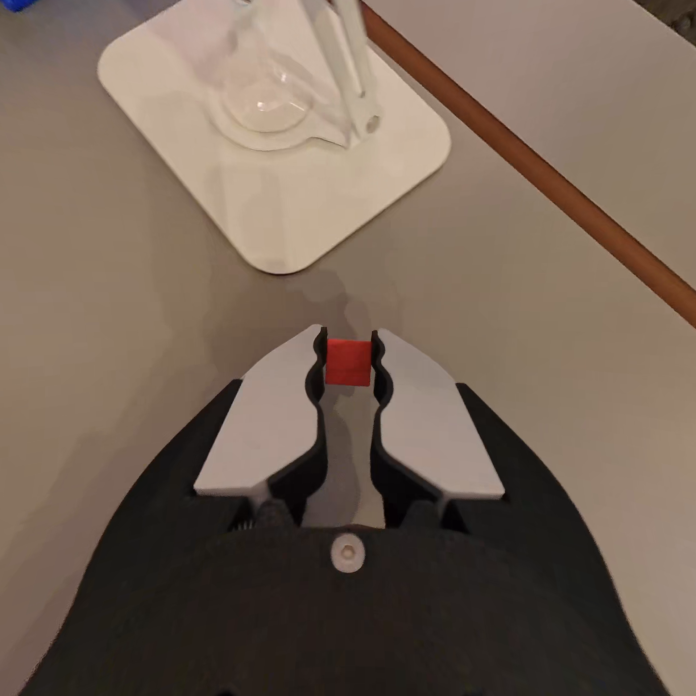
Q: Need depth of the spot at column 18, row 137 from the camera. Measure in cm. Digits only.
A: 20.6
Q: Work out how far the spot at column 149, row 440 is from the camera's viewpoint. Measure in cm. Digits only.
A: 17.2
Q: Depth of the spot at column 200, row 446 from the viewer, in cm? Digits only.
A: 7.3
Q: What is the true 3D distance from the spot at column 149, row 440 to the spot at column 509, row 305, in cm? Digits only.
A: 23.6
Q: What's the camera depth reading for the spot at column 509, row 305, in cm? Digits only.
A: 18.6
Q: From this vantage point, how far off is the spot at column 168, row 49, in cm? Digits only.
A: 21.4
